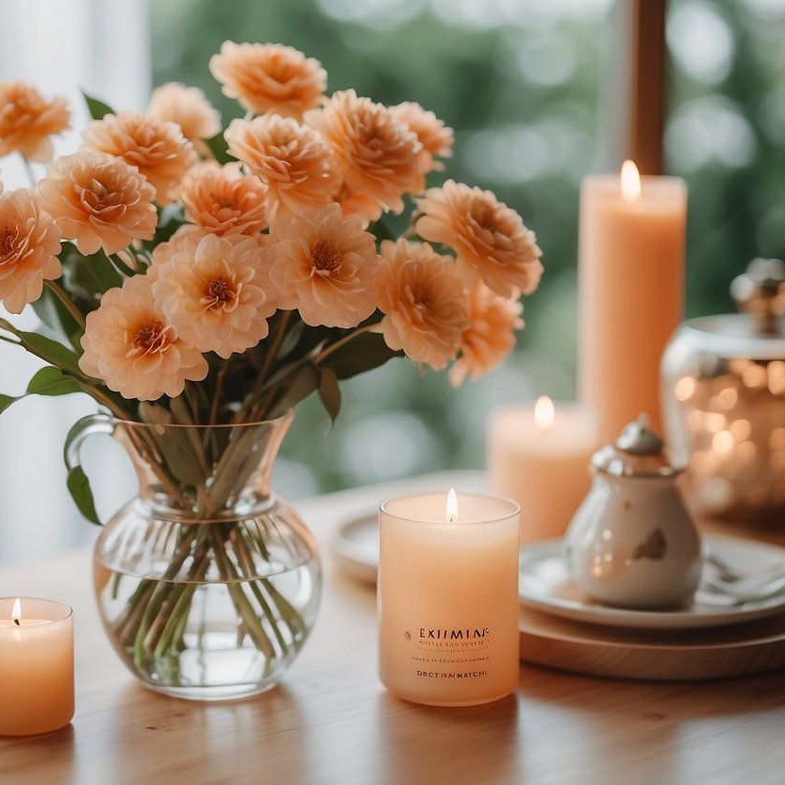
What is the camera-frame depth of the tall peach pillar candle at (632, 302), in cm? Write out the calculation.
Opposite edges: (628, 160), (628, 422)
True size across the line of sight ≈ 27.4 cm
Size in pixels = 422 − 160 = 262 px
Focal length ≈ 1250 px
Distance from the camera = focal length × true size ÷ size in pixels = 1250 × 27.4 ÷ 262 = 130.7 cm
